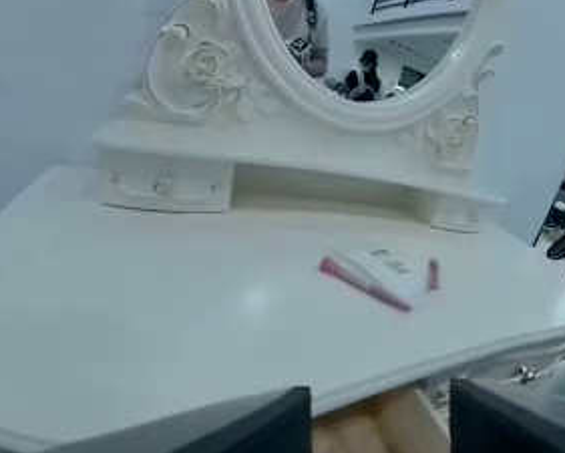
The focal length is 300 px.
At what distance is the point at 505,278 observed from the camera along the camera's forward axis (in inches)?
15.54

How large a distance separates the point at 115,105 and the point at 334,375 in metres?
0.48

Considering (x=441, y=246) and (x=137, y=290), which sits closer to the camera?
(x=137, y=290)

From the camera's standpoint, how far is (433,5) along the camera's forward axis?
3.69m

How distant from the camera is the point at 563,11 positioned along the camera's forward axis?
1.574ft

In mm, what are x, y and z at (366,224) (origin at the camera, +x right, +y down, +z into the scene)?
(142, -4, 504)

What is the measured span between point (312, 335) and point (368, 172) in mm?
300

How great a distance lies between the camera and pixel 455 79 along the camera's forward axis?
20.56 inches

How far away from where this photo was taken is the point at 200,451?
6.0 cm

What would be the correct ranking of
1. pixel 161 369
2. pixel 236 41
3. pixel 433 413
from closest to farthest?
pixel 161 369
pixel 433 413
pixel 236 41

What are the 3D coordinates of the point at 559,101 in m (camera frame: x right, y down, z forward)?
(0.792, -0.397, 0.617)

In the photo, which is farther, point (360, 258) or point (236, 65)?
point (236, 65)

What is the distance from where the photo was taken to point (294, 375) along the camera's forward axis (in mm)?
217

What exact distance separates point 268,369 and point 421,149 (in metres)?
0.55

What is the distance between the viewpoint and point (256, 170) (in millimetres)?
527

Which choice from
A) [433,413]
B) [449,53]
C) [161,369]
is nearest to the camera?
[161,369]

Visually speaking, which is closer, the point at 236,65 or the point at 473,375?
the point at 473,375

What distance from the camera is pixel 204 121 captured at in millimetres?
484

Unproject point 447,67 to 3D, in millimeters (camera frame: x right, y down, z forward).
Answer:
(322, -341, 525)

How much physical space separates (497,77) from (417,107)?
24.8 centimetres

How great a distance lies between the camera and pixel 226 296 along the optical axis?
0.29 meters

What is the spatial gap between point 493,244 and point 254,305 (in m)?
0.53

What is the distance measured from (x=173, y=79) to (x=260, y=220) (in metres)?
0.25
